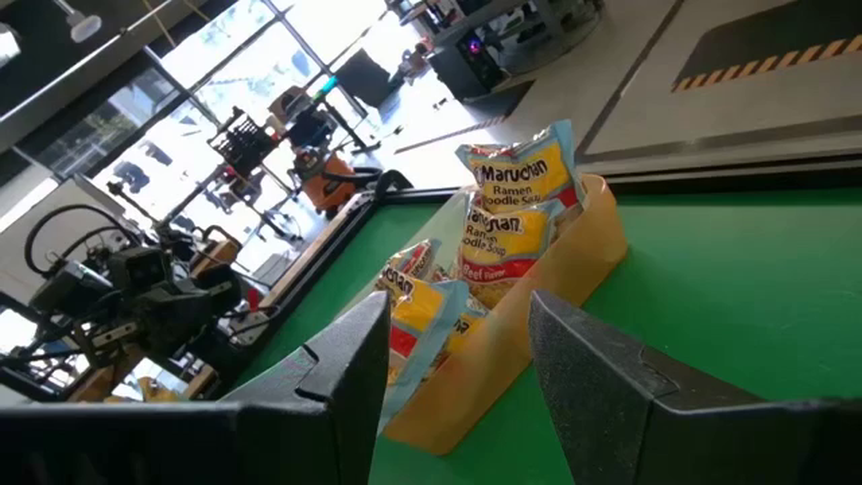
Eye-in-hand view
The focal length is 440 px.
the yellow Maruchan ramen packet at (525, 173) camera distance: 16 inches
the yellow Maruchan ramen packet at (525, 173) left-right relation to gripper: Right
